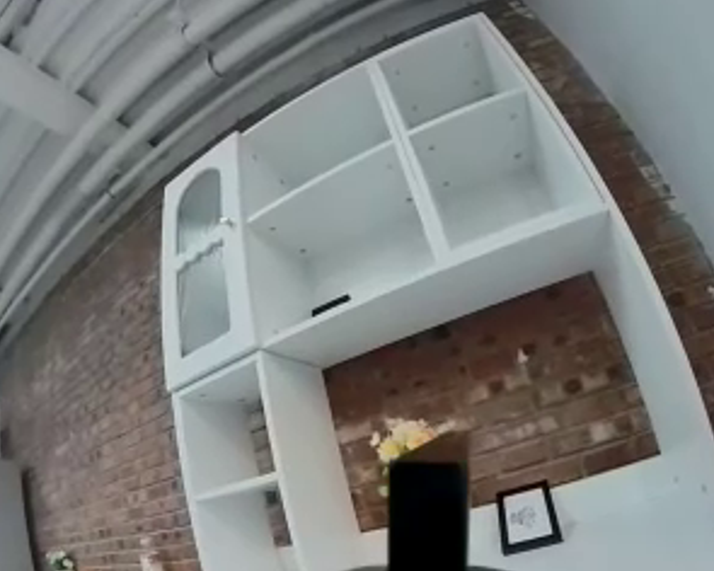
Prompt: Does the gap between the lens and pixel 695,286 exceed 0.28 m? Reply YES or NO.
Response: YES

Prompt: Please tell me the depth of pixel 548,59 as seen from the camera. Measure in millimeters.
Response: The range from the camera to pixel 548,59 is 1082 mm.

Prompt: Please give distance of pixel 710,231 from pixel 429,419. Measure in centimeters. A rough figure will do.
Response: The distance separating pixel 710,231 and pixel 429,419 is roughly 81 cm.

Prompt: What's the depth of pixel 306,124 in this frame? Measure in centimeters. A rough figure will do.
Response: Pixel 306,124 appears at a camera distance of 103 cm.

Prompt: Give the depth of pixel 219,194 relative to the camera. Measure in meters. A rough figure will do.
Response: Measured from the camera, pixel 219,194 is 0.96 m away.

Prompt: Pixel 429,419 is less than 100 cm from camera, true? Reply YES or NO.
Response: YES

